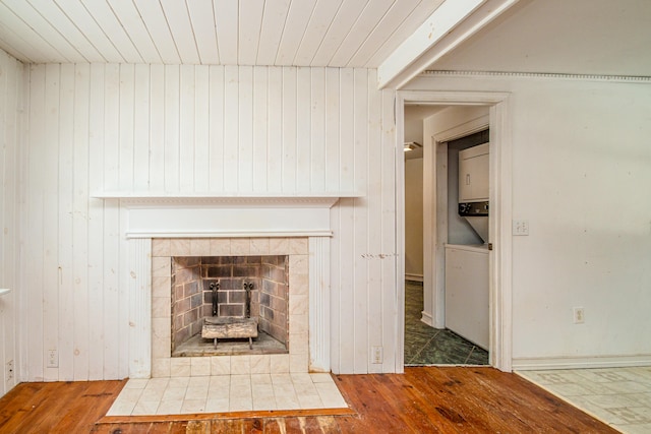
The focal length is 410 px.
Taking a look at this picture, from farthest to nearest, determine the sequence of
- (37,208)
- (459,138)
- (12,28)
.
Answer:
(459,138) → (37,208) → (12,28)

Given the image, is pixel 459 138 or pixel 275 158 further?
pixel 459 138

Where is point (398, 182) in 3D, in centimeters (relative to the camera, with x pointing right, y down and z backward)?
(53, -25, -298)

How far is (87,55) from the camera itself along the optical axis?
266 centimetres

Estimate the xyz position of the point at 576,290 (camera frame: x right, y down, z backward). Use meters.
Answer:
(1.91, 0.56, -3.12)

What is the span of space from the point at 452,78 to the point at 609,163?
1403mm

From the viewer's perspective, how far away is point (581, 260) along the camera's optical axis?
3123 millimetres

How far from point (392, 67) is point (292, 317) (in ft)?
6.07

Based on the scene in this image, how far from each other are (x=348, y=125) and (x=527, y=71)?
141 cm

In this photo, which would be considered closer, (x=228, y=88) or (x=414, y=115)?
(x=228, y=88)

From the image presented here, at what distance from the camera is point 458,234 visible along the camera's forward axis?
14.3 feet

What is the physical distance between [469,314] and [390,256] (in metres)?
1.35

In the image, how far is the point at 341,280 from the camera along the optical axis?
9.71 feet

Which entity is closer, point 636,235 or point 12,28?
point 12,28

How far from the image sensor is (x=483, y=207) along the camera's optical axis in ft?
12.8

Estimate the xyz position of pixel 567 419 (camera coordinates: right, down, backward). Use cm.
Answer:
(137, 115, -232)

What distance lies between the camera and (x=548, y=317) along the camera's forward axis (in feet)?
10.1

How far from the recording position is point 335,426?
220 centimetres

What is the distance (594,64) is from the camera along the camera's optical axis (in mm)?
2941

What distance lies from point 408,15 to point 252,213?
1586mm

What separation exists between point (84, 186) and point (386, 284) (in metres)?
2.22

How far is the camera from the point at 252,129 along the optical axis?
2904mm

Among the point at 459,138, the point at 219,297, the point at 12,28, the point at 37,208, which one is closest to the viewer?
the point at 12,28
